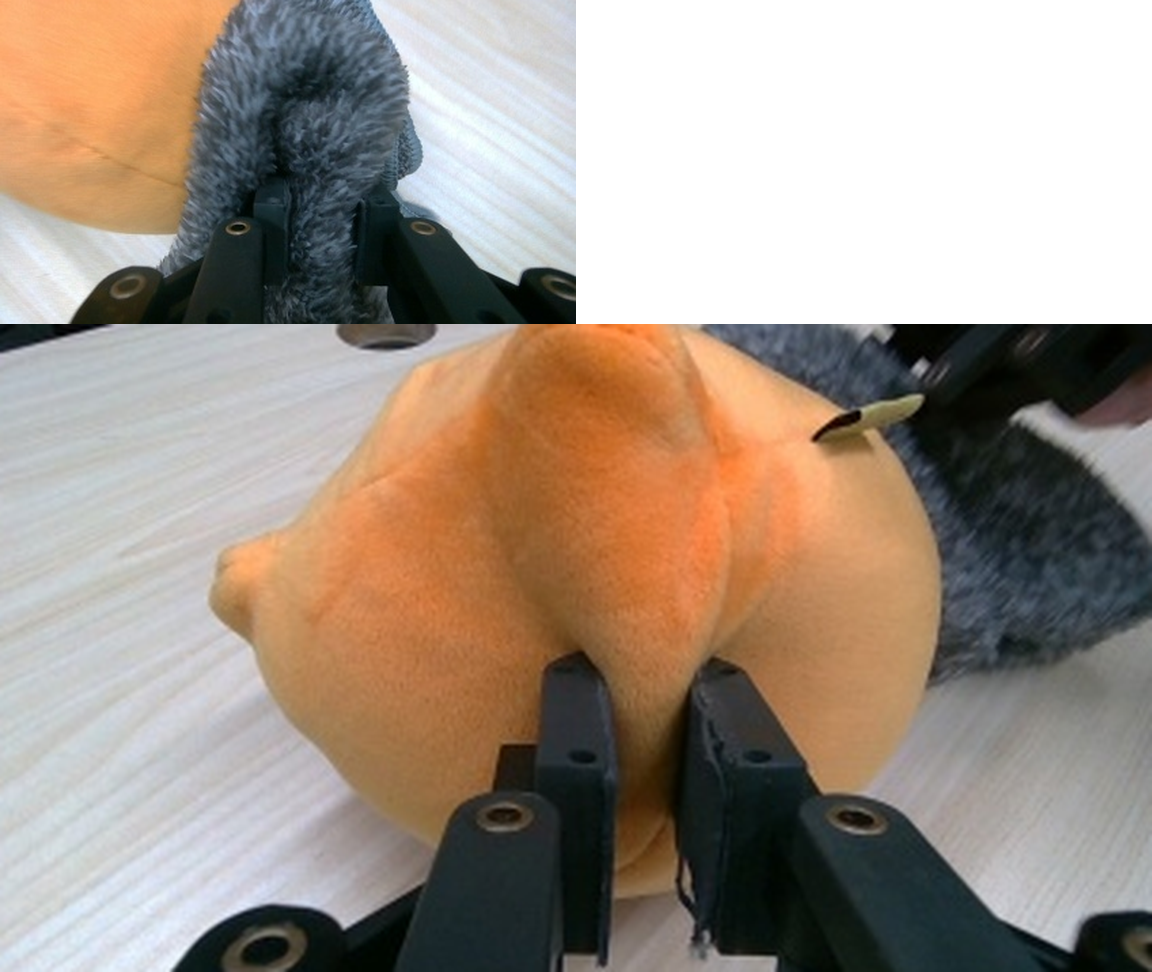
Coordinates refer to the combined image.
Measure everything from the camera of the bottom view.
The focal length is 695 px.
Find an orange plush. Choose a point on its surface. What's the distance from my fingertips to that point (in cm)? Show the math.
Where the fingertips would meet: pixel (642, 717), depth ≈ 11.2 cm
Orange plush: pixel (606, 565), depth ≈ 9.2 cm
Forward = object depth - fingertip depth = 9.2 - 11.2 = -2.0 cm
Right of the fingertips ≈ -0.7 cm
Down from the fingertips ≈ -2.1 cm
Straight-line distance = sqrt(forward^2 + right^2 + down^2) = sqrt((-2.0)^2 + (-0.7)^2 + (-2.1)^2) = 3.0 cm
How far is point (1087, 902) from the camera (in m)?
0.174
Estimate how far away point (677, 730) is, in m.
0.098
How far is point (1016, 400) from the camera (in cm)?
15.8
